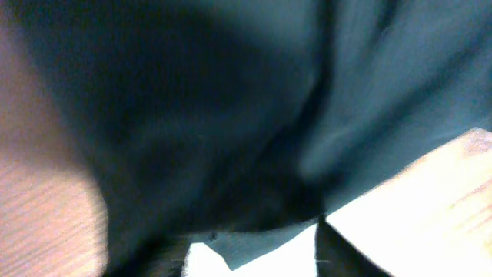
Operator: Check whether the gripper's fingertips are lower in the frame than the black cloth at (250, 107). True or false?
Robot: true
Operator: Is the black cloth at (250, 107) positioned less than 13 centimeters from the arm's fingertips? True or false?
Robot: true
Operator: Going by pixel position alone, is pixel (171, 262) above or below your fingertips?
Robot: below
